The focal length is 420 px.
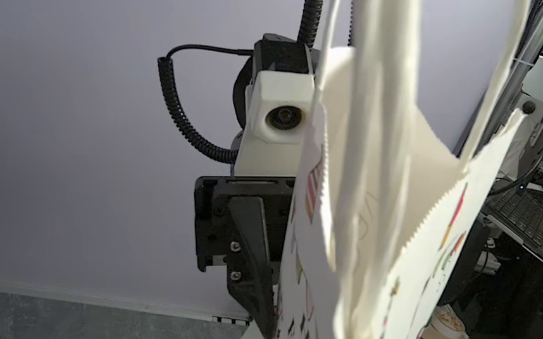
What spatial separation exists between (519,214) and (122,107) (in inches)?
29.53

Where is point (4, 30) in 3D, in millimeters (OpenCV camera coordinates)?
(-351, -171, 652)

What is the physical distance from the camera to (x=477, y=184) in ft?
0.437

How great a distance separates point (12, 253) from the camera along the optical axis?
0.770m

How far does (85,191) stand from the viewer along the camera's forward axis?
2.442ft

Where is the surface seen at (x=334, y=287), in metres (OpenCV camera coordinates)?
(0.015, 0.026, 0.098)

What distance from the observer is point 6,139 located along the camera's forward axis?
703mm

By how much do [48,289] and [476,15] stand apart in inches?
34.19

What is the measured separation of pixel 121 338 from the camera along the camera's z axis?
751 millimetres

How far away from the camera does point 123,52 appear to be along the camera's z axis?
67.4 centimetres

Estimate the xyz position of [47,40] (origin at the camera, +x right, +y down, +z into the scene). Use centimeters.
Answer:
(-30.1, -16.3, 66.0)

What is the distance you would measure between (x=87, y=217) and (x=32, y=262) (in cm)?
12.2

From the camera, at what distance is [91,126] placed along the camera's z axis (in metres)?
0.708

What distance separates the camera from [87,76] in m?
0.682

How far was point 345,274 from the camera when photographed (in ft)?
0.323
